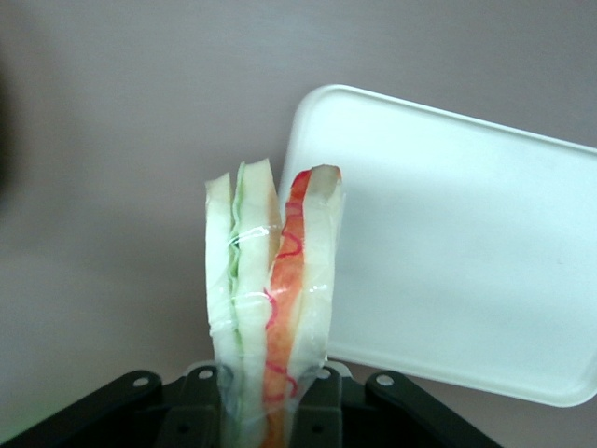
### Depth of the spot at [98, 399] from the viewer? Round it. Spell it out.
Ten centimetres.

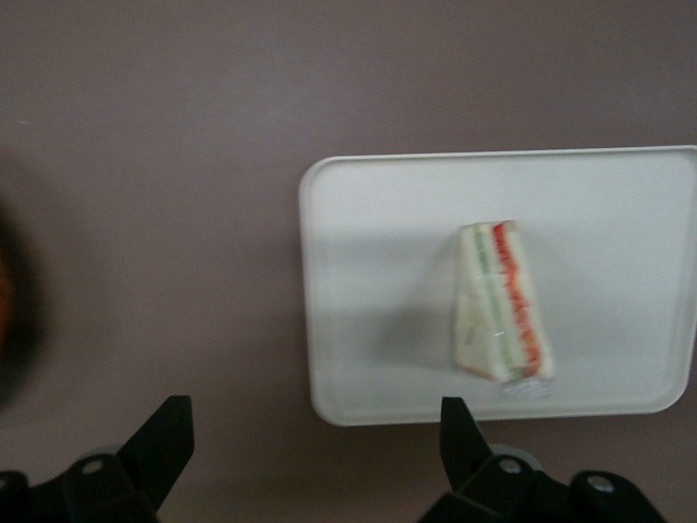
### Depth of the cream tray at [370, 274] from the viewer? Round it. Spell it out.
Forty centimetres.

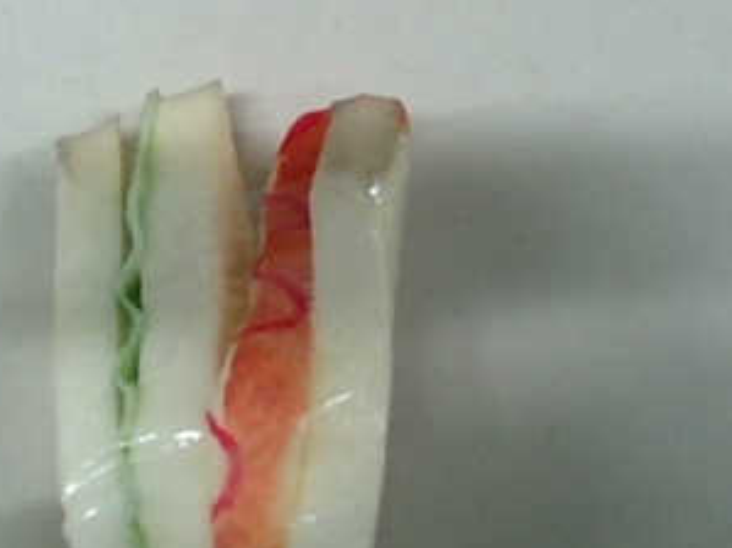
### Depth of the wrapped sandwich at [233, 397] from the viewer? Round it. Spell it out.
Twelve centimetres.

